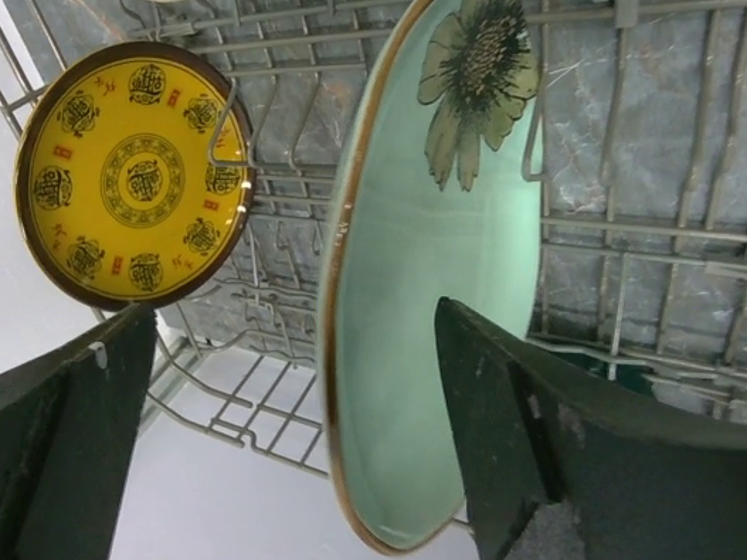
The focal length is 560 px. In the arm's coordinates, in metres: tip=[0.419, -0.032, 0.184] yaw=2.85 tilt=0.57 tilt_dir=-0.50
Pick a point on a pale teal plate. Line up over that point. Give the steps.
Pale teal plate: pixel (421, 237)
Where the gripper would land: (492, 63)
Offset right in the picture ≈ 0.015 m (measured in the arm's xy plane; from this camera angle, the point appears left of the landing spot)
Offset up in the picture ≈ -0.011 m
Picture right, in the arm's axes = (cos(yaw), sin(yaw)) = (cos(2.85), sin(2.85)) = (-0.958, 0.287)
Picture up, in the arm's axes = (-sin(yaw), cos(yaw)) = (-0.287, -0.958)
Move = offset right × picture right + offset up × picture up = 0.015 × (-0.958, 0.287) + (-0.011) × (-0.287, -0.958) = (-0.011, 0.015) m
New position = tip + move = (0.419, -0.032) + (-0.011, 0.015) = (0.408, -0.017) m
Length of the move = √((-0.011)² + 0.015²) = 0.019 m
Lined up to begin with (within 0.02 m)? 0.019 < 0.02, so yes
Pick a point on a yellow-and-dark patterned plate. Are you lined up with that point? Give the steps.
Yellow-and-dark patterned plate: pixel (131, 217)
Where the gripper would land: (492, 63)
Offset right in the picture ≈ -0.159 m
Offset up in the picture ≈ -0.097 m
Picture right, in the arm's axes = (cos(yaw), sin(yaw)) = (cos(2.85), sin(2.85)) = (-0.958, 0.287)
Picture up, in the arm's axes = (-sin(yaw), cos(yaw)) = (-0.287, -0.958)
Move = offset right × picture right + offset up × picture up = -0.159 × (-0.958, 0.287) + (-0.097) × (-0.287, -0.958) = (0.180, 0.047) m
New position = tip + move = (0.419, -0.032) + (0.180, 0.047) = (0.599, 0.015) m
Length of the move = √(0.180² + 0.047²) = 0.186 m
Lined up (within 0.02 m)? 0.186 ≥ 0.02, so no
